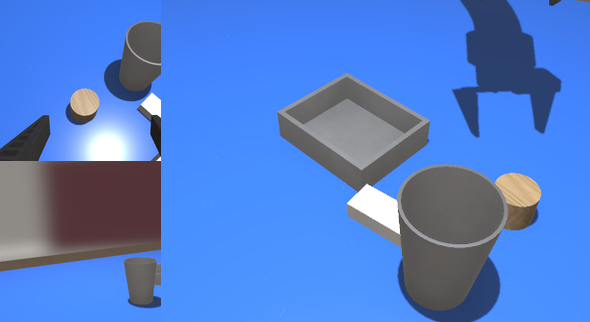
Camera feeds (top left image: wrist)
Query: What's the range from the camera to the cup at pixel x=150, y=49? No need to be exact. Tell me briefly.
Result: Somewhere near 14 inches.
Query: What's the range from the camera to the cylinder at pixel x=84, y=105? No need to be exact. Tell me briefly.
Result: Somewhere near 12 inches.
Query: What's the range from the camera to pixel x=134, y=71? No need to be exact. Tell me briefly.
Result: Somewhere near 12 inches.
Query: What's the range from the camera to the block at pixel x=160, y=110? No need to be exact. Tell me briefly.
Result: Somewhere near 13 inches.
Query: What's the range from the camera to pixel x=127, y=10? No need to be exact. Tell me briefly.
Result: Somewhere near 19 inches.
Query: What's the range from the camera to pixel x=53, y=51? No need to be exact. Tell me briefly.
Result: Somewhere near 16 inches.
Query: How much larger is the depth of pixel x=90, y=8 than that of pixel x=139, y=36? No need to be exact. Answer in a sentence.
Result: The gap is 6 inches.
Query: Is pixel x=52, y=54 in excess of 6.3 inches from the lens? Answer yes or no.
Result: Yes
